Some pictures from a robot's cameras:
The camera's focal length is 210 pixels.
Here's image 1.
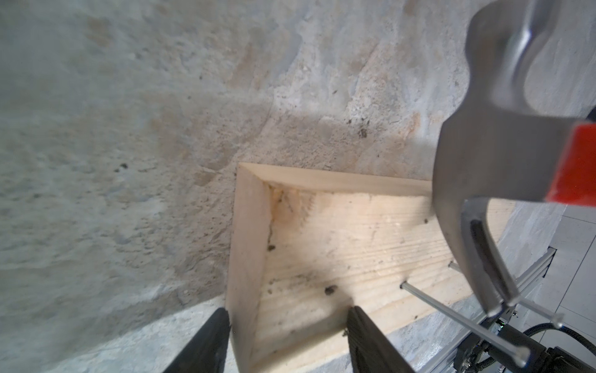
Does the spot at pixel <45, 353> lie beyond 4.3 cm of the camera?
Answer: Yes.
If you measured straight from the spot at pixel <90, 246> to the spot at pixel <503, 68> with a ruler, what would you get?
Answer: I get 15.4 cm.
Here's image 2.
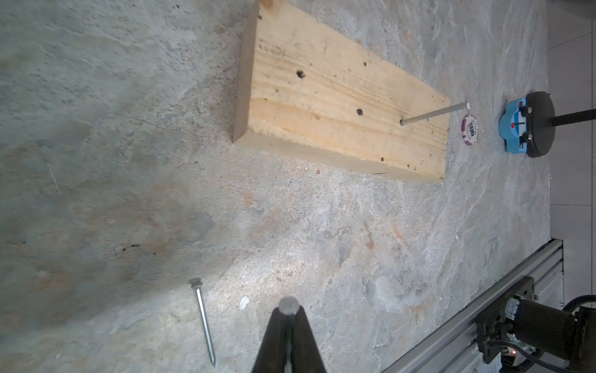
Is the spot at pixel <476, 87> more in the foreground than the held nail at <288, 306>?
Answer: No.
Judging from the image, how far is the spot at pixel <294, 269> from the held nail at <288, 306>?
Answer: Close to 8.5 cm.
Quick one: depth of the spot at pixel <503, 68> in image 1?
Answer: 7.0 cm from the camera.
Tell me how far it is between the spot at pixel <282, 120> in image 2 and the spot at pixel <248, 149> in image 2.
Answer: Looks like 4.1 cm.
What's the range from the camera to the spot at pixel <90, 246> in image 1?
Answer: Depth: 7.4 cm.
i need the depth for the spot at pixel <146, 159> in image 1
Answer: Close to 7.4 cm.
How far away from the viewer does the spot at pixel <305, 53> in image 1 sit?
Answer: 9.0 cm.
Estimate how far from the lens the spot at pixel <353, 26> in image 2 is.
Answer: Depth: 19.6 cm.
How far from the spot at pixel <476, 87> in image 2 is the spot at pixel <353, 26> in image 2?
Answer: approx 23.4 cm
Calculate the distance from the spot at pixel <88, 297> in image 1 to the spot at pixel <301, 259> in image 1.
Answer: I get 8.1 cm.
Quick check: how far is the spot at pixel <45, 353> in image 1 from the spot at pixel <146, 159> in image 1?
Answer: My estimate is 7.8 cm.
